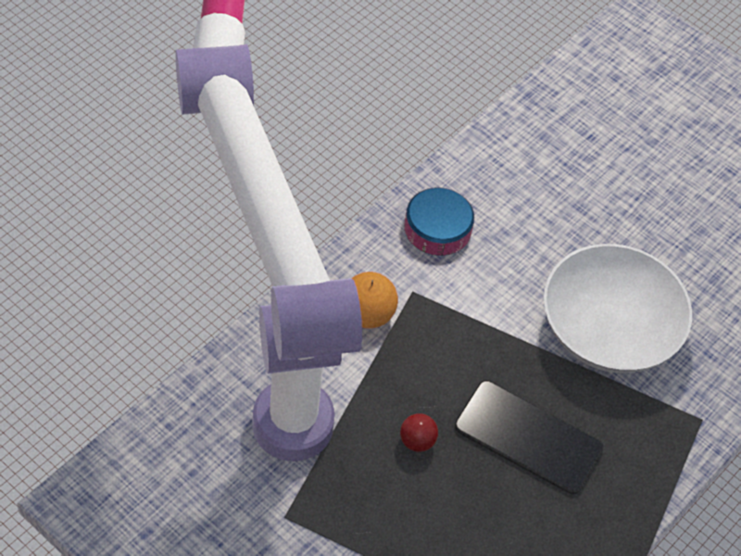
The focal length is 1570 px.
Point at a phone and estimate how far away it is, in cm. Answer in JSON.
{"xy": [529, 436], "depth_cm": 179.6}
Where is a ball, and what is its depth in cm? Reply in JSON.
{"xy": [419, 432], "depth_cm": 175.2}
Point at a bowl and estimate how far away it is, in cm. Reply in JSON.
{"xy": [617, 308], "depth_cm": 191.2}
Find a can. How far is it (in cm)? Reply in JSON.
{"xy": [439, 221], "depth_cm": 192.5}
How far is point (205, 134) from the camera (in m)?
2.840
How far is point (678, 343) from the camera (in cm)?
183.9
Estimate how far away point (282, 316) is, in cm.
144.6
